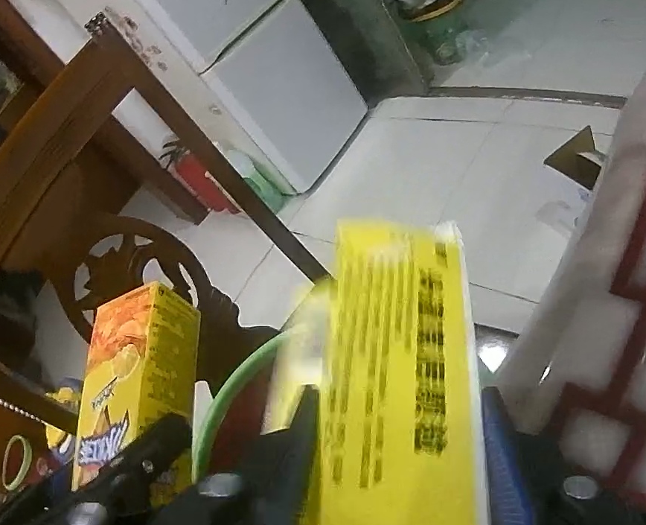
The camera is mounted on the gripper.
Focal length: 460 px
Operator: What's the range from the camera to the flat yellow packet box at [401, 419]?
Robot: 0.3ft from the camera.
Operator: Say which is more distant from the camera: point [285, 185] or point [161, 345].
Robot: Point [285, 185] is more distant.
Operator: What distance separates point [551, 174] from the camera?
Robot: Estimated at 3.0ft.
